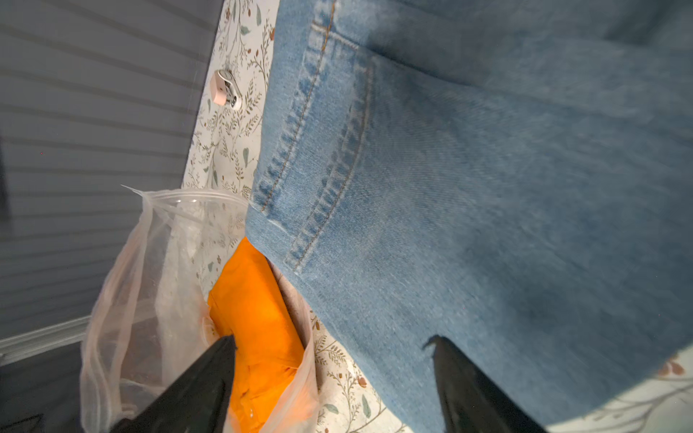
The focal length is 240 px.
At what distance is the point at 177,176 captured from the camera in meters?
0.621

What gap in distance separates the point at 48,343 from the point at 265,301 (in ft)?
2.619

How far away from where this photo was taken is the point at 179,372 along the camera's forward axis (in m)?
0.357

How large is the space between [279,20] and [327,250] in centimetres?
16.5

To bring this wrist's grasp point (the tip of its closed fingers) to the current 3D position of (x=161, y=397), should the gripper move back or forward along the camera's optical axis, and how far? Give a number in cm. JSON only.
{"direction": "back", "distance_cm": 3.0}

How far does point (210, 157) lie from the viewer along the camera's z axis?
0.482 meters

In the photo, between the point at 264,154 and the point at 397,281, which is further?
the point at 264,154

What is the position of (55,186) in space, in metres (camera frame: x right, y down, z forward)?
(-0.554, -0.047, 0.478)

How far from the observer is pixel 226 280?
405 millimetres

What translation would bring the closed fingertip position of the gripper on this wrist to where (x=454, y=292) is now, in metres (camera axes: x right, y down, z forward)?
(0.062, -0.012, 0.031)

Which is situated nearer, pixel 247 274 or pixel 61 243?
pixel 247 274

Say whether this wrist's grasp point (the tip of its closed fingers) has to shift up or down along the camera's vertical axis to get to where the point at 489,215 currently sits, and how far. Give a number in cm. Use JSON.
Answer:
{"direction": "up", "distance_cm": 4.9}

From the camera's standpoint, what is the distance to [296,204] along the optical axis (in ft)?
0.610

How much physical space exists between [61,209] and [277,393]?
58.1 cm

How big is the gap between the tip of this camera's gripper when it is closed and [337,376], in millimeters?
252

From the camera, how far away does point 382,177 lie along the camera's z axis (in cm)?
14.6

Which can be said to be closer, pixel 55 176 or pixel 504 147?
pixel 504 147

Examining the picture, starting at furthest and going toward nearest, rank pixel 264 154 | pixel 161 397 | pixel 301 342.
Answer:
pixel 301 342, pixel 264 154, pixel 161 397

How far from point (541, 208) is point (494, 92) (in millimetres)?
51

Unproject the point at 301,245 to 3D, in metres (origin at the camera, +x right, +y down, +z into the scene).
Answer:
(-0.027, 0.024, 0.192)

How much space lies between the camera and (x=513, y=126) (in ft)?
0.338

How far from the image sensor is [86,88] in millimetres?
414

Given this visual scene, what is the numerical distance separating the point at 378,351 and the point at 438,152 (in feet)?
0.405

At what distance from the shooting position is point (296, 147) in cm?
17.8

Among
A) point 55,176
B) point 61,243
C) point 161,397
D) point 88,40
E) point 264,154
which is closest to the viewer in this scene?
point 161,397

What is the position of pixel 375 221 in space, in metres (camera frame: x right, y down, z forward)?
(0.025, 0.005, 0.154)
